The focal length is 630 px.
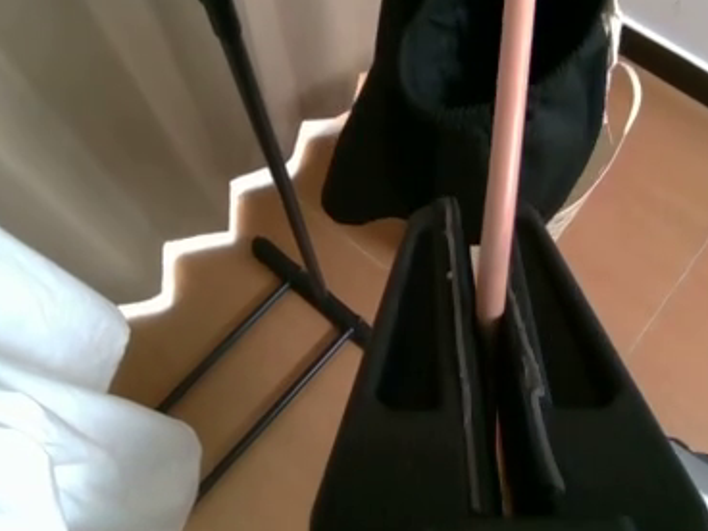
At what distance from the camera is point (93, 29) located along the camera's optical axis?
842mm

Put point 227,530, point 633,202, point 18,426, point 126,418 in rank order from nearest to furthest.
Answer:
point 18,426 < point 126,418 < point 227,530 < point 633,202

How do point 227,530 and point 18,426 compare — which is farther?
point 227,530

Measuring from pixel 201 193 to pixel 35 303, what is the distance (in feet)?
1.788

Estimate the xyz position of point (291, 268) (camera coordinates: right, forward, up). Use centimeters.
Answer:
(-12.2, 129.2, -0.5)

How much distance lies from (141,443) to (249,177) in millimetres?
755

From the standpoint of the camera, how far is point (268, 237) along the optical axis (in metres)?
1.353

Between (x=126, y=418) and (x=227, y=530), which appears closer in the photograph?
(x=126, y=418)

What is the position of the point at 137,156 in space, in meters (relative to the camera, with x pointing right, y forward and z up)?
(-0.350, 1.069, 0.179)

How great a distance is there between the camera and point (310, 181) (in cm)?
140.0

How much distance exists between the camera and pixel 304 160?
4.693 feet

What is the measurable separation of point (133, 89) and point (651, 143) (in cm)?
110.4

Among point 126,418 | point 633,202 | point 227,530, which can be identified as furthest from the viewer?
point 633,202

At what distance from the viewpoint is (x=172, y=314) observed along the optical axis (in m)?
1.297

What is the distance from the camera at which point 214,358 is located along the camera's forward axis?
48.64 inches

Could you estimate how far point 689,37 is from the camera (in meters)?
1.346

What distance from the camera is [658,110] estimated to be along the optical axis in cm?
143.6

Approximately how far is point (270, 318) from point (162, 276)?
0.230 meters

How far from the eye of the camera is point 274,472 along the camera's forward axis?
1.152m

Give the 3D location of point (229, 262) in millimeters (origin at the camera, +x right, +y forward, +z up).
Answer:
(-251, 1336, 7)

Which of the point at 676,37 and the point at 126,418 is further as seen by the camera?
the point at 676,37

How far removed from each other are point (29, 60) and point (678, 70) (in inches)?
52.90

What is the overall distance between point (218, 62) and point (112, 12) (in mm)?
229
